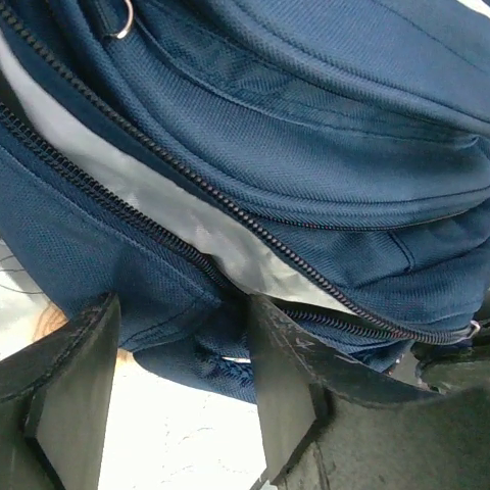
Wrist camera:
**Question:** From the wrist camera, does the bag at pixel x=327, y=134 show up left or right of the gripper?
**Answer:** Right.

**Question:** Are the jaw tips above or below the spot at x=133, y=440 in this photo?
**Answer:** Above.

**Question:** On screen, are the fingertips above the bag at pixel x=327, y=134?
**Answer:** No.

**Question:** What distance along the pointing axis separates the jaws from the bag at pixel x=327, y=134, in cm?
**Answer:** 4.1 centimeters.

